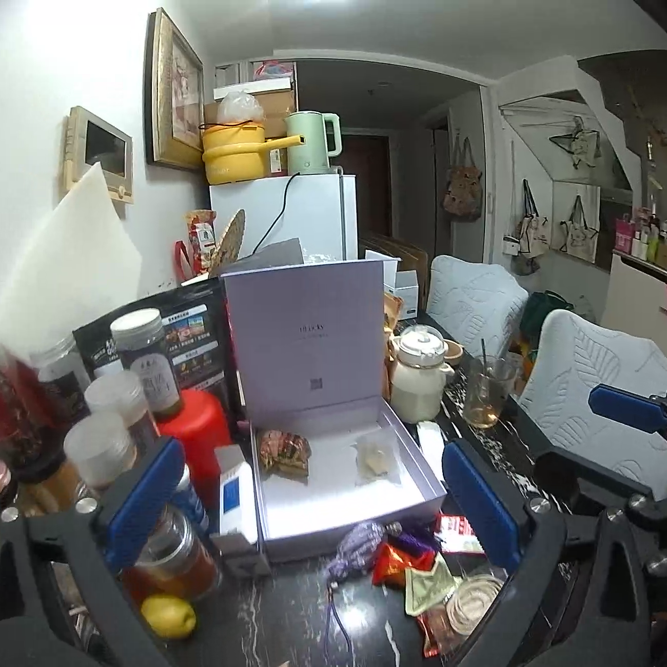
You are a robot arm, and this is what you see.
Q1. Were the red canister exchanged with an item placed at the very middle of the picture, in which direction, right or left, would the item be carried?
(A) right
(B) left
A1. (B)

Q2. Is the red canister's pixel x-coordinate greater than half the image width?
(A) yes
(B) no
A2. (B)

